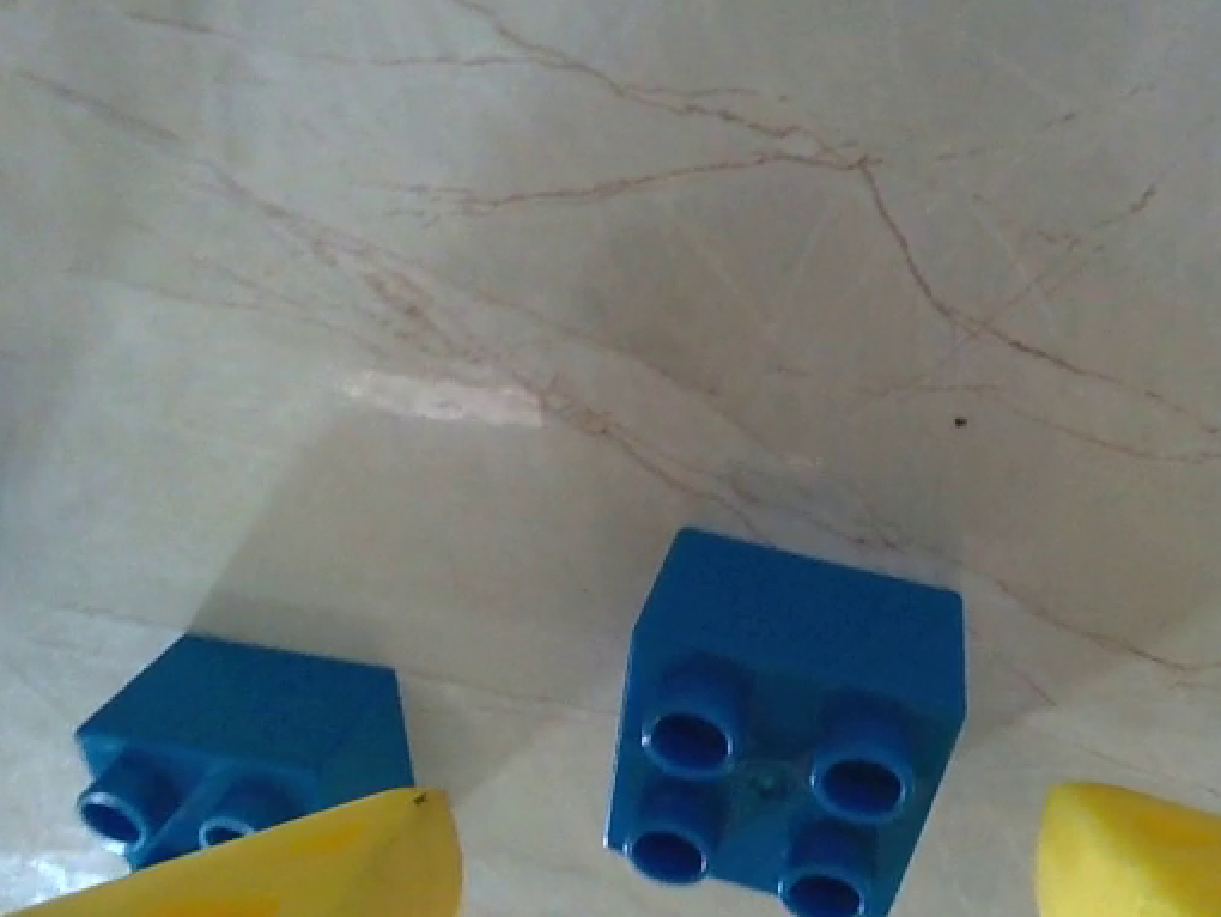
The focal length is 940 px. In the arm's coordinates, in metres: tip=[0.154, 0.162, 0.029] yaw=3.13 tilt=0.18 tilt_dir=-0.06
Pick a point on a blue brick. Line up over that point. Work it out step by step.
Blue brick: at (788, 729)
Going straight down, the gripper lands at: (745, 827)
Gap right in the image ≈ 0.004 m
Gap up in the image ≈ 0.012 m
Image right, in the arm's axes = (cos(yaw), sin(yaw)) = (cos(3.13), sin(3.13)) = (-1.000, 0.012)
Image up, in the arm's axes = (-sin(yaw), cos(yaw)) = (-0.012, -1.000)
Move = gap right · image right + gap up · image up = 0.004 · (-1.000, 0.012) + 0.012 · (-0.012, -1.000) = (-0.004, -0.012) m
Target = tip + move = (0.154, 0.162) + (-0.004, -0.012) = (0.150, 0.150) m
Length of the move = √((-0.004)² + (-0.012)²) = 0.013 m
Already lined up (within 0.02 m)? 0.013 < 0.02, so yes
